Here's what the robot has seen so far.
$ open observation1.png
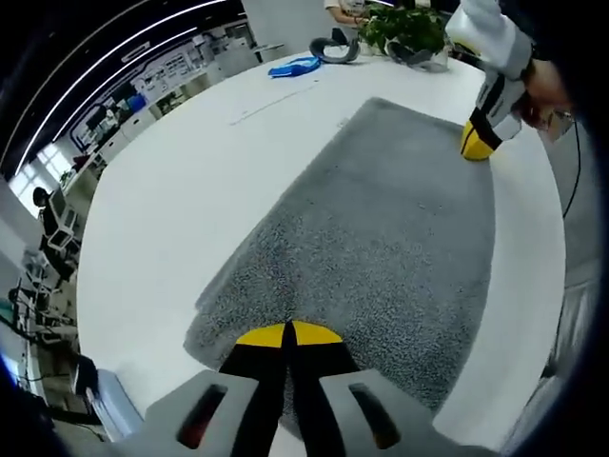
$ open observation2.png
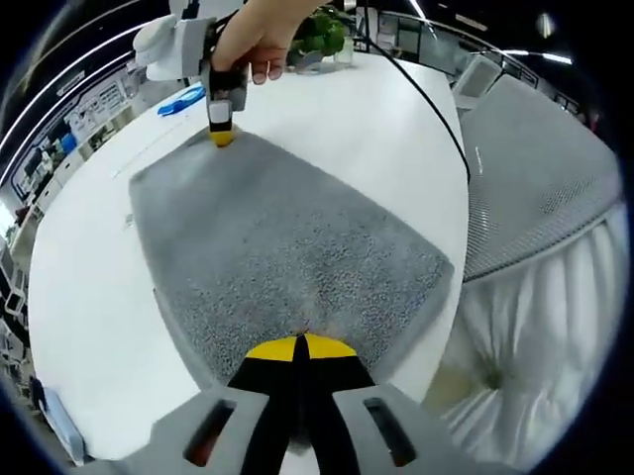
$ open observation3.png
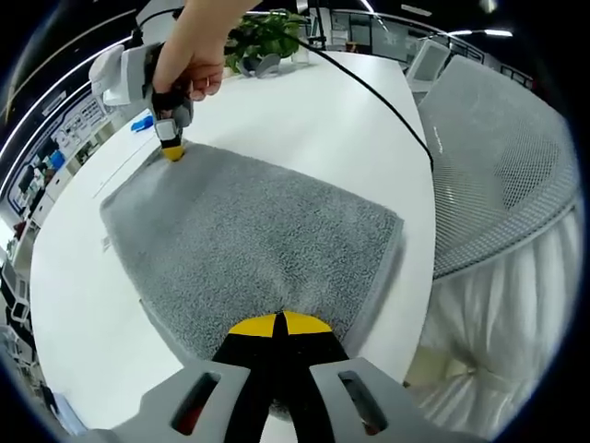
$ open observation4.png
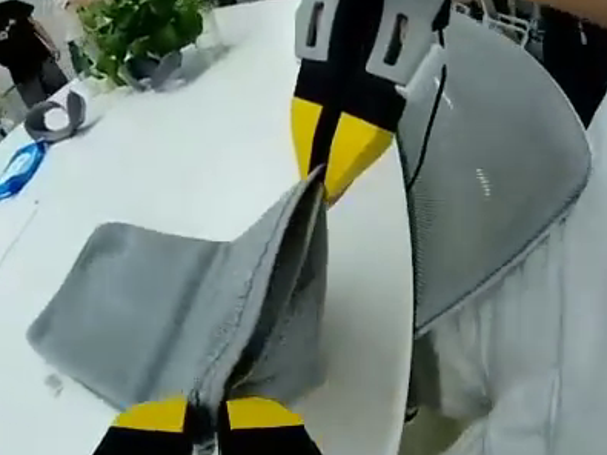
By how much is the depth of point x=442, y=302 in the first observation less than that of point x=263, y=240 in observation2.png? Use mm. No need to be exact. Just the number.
52
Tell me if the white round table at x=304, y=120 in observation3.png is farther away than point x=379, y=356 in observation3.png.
yes
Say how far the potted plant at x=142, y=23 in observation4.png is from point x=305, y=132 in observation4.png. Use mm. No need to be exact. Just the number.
744
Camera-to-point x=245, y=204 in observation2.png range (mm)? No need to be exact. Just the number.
176
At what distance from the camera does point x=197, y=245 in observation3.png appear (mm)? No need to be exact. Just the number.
148
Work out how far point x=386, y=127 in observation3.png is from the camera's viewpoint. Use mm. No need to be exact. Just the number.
262
